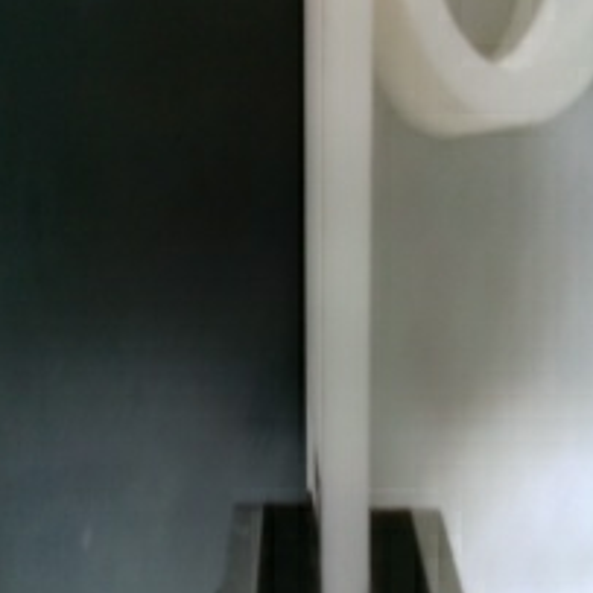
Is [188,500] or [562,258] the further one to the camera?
[188,500]

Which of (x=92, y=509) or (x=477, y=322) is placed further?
(x=92, y=509)

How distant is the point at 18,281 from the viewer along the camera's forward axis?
0.100 meters

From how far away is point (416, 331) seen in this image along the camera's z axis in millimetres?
83

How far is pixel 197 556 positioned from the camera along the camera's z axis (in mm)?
104

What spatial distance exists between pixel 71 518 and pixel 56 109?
0.165ft

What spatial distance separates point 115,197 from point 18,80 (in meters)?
0.024

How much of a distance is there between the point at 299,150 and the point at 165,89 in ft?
0.095

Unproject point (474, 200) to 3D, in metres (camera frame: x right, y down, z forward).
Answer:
(0.032, -0.010, 0.082)

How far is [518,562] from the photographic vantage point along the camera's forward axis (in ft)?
0.283

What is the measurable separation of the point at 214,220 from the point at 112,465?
3.8 cm

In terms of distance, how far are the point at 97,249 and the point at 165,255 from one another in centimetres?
1.4

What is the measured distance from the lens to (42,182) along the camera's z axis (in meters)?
0.099

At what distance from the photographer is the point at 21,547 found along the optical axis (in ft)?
0.342

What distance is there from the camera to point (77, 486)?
0.340ft

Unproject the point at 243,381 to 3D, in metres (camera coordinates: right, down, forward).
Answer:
(-0.012, 0.011, 0.102)

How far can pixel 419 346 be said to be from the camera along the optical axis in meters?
0.083

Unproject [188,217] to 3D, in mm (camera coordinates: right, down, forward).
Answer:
(-23, -9, 99)

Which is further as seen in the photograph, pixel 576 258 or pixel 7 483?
pixel 7 483

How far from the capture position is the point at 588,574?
87 mm

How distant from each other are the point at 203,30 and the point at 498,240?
2.46 inches
